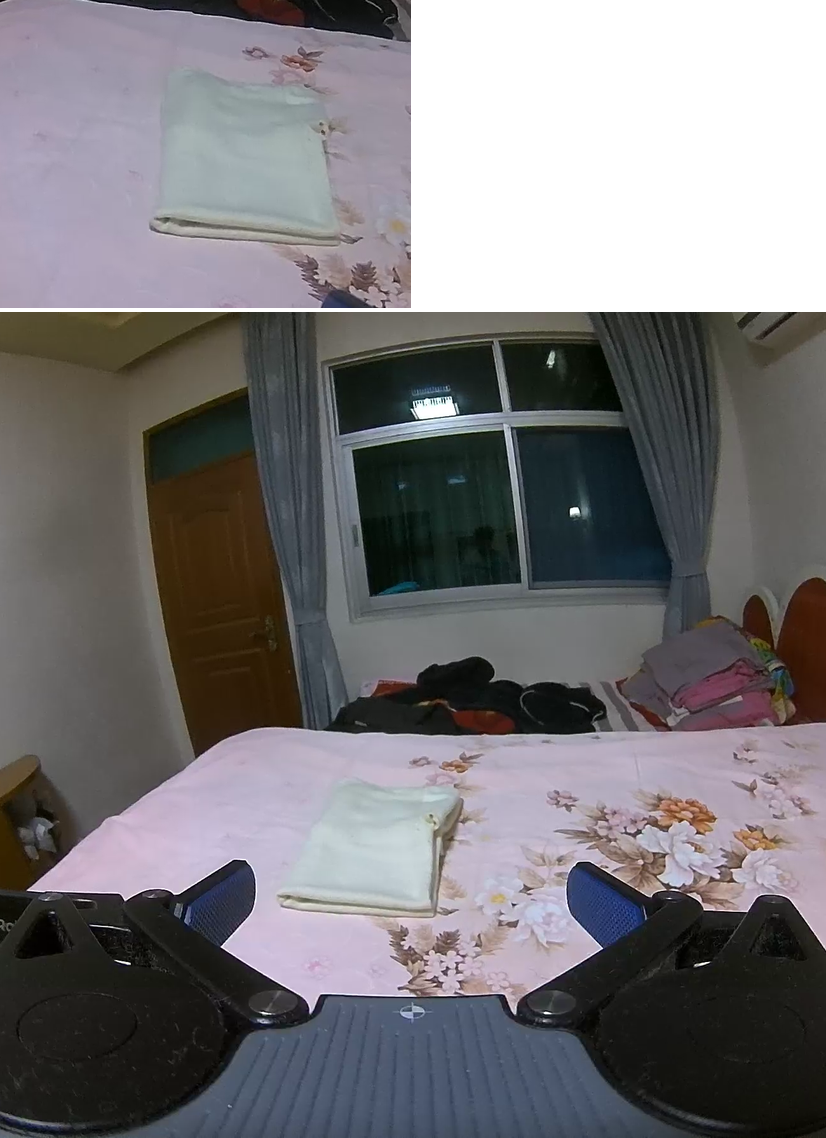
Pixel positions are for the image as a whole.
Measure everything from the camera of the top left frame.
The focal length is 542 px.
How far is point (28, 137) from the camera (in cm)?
64.7
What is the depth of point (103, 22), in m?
0.927
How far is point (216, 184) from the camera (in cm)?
57.8
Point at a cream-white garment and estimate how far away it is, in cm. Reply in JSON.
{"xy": [245, 158], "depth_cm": 62.0}
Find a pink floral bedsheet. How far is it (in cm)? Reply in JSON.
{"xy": [15, 182], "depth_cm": 57.9}
